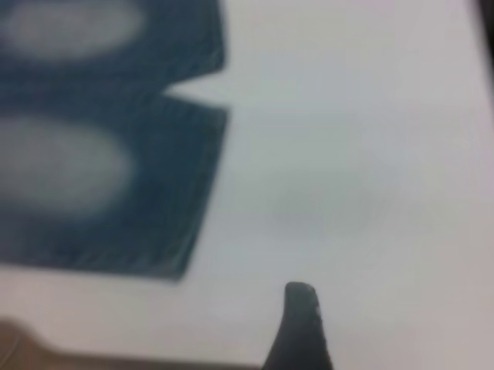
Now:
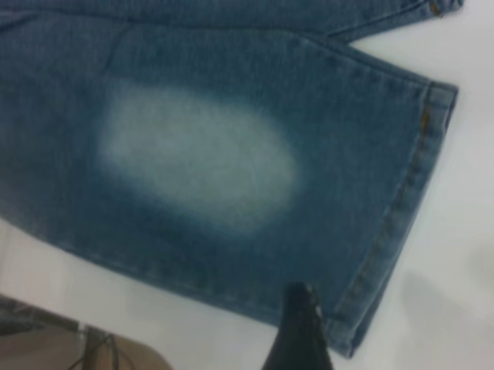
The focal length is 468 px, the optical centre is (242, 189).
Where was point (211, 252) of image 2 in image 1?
[70, 228]
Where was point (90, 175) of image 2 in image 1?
out of view
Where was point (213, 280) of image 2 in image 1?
[72, 249]
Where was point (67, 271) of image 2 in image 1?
out of view
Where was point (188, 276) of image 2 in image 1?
[50, 250]
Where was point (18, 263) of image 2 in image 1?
out of view
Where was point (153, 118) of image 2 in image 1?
[19, 136]
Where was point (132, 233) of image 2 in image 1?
out of view
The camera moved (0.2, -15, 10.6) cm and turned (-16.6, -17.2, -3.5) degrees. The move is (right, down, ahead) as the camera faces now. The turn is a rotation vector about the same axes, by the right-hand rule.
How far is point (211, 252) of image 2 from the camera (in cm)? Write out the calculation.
Match in image 1: (70, 228)
Lens distortion: small
Without the rotation = (70, 228) rotated by (16.6, 17.2, 3.5) degrees = (219, 86)
Disparity in y = 86 - 252 = -166 px
Pixels from centre = 86 - 189 = -103 px
Depth = (focal length * move down - pixels from centre * move ahead) / disparity = (468 * (-15) - (-103) * 10.6) / (-166) = (-7020 - (-1091.8)) / (-166) = -5928.2 / (-166) = 35.7 cm
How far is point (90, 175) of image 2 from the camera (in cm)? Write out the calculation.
Match in image 1: out of view, so can't triangulate
Depth ≈ 40.6 cm
